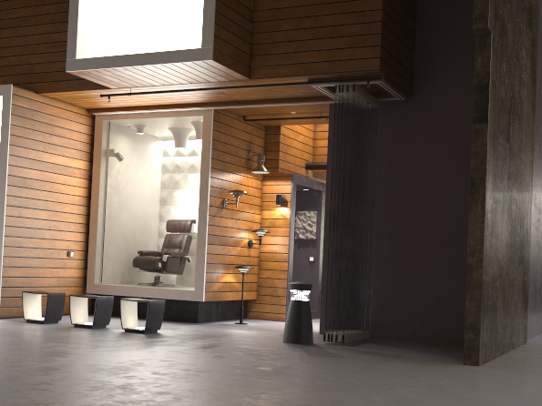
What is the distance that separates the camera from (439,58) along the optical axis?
33.4 feet

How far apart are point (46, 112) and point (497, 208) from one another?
628 cm

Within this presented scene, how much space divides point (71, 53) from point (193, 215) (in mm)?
4227

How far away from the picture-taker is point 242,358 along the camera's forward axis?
7.38 meters

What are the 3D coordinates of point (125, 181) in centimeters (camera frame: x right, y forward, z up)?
(-228, 1260, 33)

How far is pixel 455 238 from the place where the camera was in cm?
987

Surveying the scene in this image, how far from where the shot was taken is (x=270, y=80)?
9.67 m

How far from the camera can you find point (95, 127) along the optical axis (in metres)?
12.1

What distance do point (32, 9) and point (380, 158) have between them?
17.1ft

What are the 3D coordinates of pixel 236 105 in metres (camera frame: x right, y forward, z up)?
(-0.47, 10.97, 1.32)

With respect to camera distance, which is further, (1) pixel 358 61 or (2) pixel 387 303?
(2) pixel 387 303

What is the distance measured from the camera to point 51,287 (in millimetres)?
11324

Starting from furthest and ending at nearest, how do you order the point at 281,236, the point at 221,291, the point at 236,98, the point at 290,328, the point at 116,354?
1. the point at 281,236
2. the point at 221,291
3. the point at 236,98
4. the point at 290,328
5. the point at 116,354

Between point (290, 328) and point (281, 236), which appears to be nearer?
point (290, 328)

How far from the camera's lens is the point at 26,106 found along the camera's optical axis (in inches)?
427

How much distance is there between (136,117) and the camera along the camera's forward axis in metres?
11.8

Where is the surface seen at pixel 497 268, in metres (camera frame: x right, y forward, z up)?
(2.38, 8.51, -0.70)

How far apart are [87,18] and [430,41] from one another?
13.9 feet

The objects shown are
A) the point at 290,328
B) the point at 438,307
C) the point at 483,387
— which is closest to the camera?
the point at 483,387

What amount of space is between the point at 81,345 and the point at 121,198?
4.98m

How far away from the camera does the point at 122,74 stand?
9665mm

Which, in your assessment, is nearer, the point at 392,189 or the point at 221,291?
the point at 392,189

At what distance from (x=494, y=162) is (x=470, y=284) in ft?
4.24
